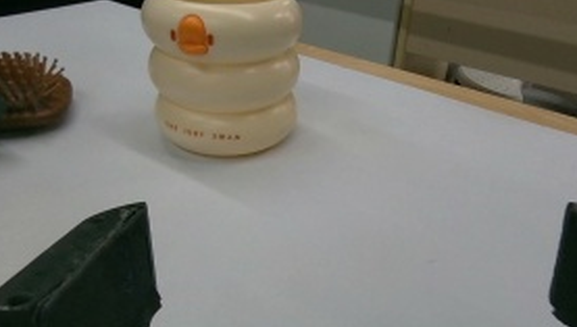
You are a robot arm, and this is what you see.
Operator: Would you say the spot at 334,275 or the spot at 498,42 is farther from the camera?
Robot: the spot at 498,42
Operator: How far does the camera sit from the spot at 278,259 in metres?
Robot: ~0.23m
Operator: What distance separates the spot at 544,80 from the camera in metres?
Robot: ~1.31m
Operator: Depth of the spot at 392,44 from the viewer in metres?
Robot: ~1.52m
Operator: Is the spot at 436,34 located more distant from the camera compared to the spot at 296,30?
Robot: yes
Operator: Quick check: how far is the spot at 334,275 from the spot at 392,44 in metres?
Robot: ~1.41m
